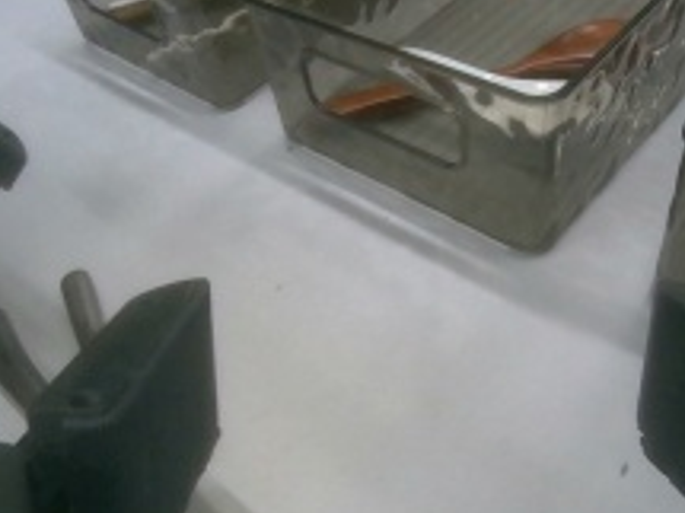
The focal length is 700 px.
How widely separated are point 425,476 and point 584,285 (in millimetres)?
97

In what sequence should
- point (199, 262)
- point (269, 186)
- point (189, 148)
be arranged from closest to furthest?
1. point (199, 262)
2. point (269, 186)
3. point (189, 148)

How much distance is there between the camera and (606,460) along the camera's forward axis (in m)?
0.216

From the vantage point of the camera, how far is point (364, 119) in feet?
1.133

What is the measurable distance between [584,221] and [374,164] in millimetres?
93

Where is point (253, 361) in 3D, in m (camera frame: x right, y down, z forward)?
(-0.034, 0.040, 0.265)

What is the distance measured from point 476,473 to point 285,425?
6.8 cm

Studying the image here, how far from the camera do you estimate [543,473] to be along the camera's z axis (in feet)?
0.711

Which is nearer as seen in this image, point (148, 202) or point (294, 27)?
point (294, 27)

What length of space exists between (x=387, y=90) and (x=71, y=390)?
291mm

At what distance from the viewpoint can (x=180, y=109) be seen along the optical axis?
15.19 inches

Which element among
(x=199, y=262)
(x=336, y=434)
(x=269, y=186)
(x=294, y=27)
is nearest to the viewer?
(x=336, y=434)

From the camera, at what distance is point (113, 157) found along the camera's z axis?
36.6cm

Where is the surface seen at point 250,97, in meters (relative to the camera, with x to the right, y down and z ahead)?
(-0.050, -0.086, 0.381)

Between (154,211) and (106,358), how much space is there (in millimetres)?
266

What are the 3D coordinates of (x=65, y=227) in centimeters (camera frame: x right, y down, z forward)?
(-13.2, -1.3, 33.6)

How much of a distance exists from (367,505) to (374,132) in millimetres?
151

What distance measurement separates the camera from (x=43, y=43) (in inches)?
18.21

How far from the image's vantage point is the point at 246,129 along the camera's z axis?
364 millimetres

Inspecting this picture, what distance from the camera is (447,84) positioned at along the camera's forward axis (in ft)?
0.789

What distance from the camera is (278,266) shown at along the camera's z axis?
11.62 inches

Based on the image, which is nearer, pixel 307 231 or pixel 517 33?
pixel 307 231
